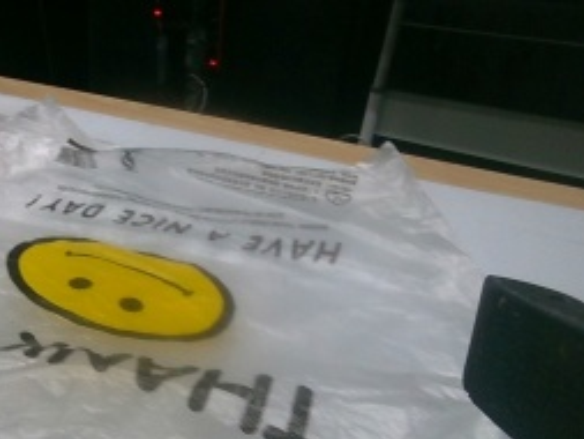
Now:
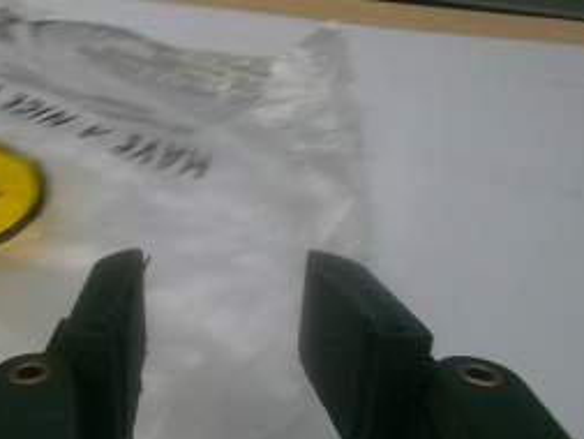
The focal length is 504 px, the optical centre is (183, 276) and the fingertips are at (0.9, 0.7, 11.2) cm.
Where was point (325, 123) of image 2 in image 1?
[413, 213]
